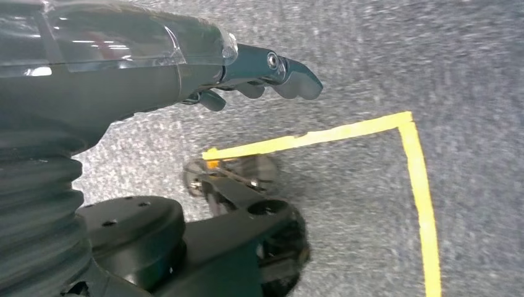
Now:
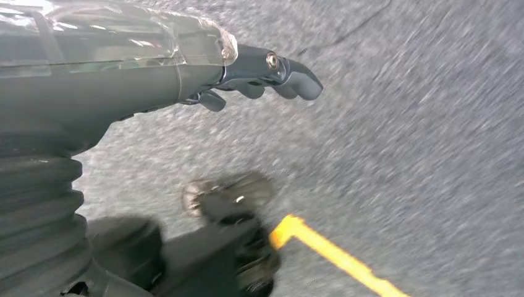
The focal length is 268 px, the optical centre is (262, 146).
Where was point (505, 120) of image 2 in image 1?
out of view
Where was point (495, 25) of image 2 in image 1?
out of view
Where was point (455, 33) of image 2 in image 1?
out of view
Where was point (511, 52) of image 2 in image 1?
out of view
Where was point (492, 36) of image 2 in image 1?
out of view
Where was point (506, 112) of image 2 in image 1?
out of view
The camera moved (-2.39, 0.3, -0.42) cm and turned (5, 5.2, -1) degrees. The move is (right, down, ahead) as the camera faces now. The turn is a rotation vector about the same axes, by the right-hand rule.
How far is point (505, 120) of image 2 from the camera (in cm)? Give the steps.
Same point in image 1: out of view, so can't triangulate
Depth by eye: about 53.2 cm
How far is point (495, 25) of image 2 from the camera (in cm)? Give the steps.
Same point in image 1: out of view, so can't triangulate
Depth by eye: about 52.4 cm
